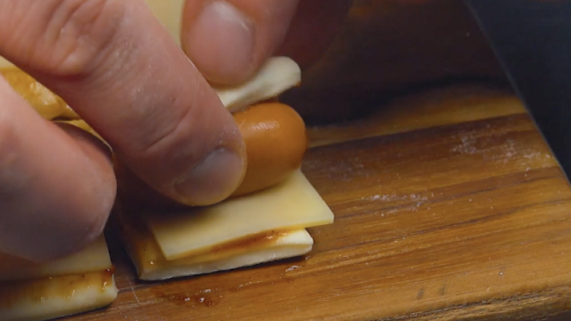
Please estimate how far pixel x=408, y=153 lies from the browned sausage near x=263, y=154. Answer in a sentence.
My estimate is 4.6 cm.

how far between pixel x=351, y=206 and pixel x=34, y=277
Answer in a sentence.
I get 7.2 cm.

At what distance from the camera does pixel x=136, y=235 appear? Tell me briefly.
29.1 cm.

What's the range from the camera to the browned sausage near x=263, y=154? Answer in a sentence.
It's 29.1 cm away.

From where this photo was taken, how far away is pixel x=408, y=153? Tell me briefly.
32.2 cm from the camera.

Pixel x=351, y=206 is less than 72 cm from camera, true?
Yep.

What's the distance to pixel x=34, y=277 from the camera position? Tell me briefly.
Somewhere near 28.1 cm.

